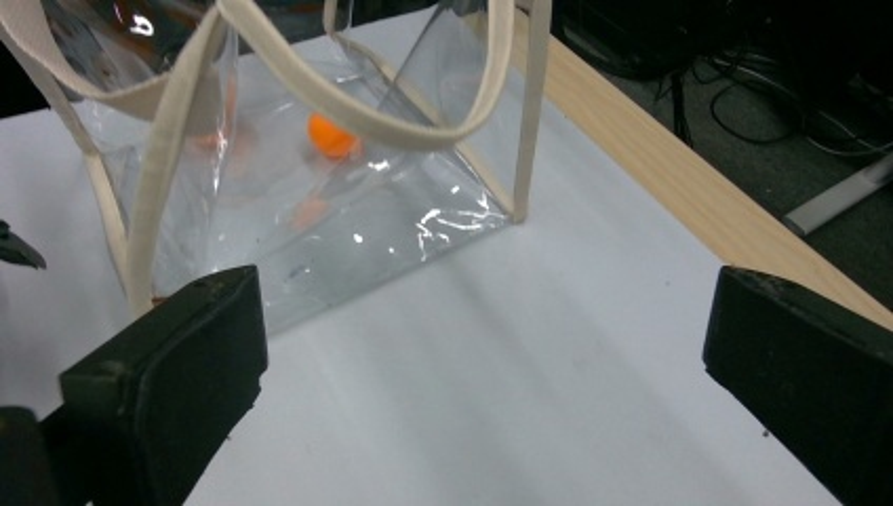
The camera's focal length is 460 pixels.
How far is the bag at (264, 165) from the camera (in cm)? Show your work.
Actual size ≈ 31.8 cm
Edges: (87, 165), (531, 165)
Size in pixels = 531 - 87 = 444 px
Distance from the camera = focal length · actual size / size in pixels = 460 · 31.8 / 444 = 32.9 cm
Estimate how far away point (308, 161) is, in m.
0.352
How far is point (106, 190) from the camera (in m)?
0.316
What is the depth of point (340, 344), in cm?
27.3
